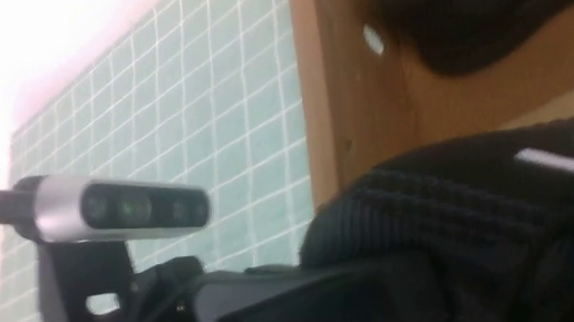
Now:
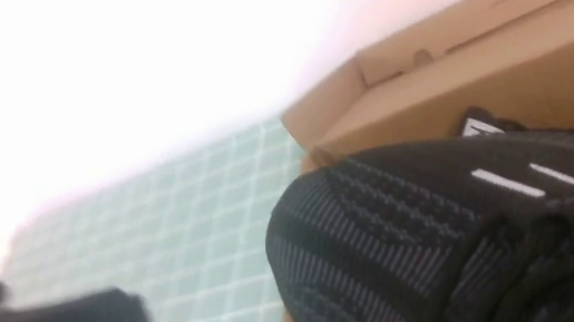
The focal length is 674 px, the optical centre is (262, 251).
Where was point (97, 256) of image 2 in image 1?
[98, 141]
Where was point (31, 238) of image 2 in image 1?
[29, 140]
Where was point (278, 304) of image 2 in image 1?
[297, 141]
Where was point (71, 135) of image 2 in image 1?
[27, 13]
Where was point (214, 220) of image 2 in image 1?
[207, 67]
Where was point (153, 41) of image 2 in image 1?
out of view
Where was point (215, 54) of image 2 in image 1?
out of view
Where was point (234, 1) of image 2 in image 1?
out of view
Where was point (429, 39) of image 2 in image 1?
out of view
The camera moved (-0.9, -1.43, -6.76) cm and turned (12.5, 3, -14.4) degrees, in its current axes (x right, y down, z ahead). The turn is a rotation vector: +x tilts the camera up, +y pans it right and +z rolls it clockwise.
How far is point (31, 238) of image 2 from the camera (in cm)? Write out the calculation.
In image 1: (29, 140)
Lens distortion: small
With the camera's turn undone = (29, 140) rotated by (-12.5, -3, 14.4) degrees = (11, 227)
Parallax in x = 11 - 31 = -20 px
Pixels from centre = 11 - 262 = -251 px
Depth = (focal length × move right - pixels from centre × move ahead) / parallax = (674 × (-0.9) - (-251) × (-6.76)) / (-20) = (-606.6 - 1696.76) / (-20) = -2303.36 / (-20) = 115.2 cm
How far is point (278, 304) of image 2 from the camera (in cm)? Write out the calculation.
In image 1: (297, 141)
Lens distortion: small
With the camera's turn undone = (297, 141) rotated by (-12.5, -3, 14.4) degrees = (269, 295)
Parallax in x = 269 - 278 = -9 px, too small to triangulate
Depth by eye ≈ 72.3 cm
